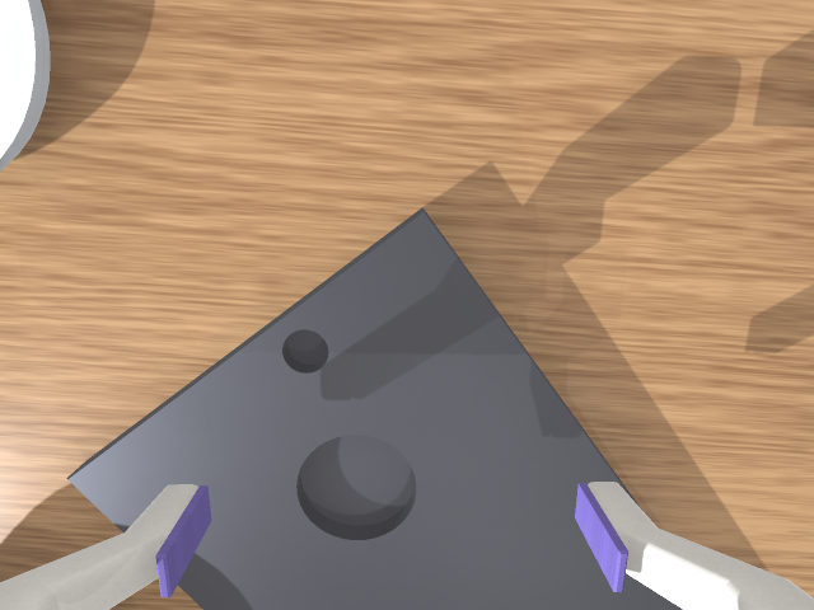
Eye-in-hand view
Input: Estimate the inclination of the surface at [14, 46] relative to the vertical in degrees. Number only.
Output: 90
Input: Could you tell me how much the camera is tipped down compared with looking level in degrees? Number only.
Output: 76
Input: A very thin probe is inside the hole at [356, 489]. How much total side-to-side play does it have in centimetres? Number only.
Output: 4
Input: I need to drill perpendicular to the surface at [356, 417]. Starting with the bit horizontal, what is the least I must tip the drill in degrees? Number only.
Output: 90
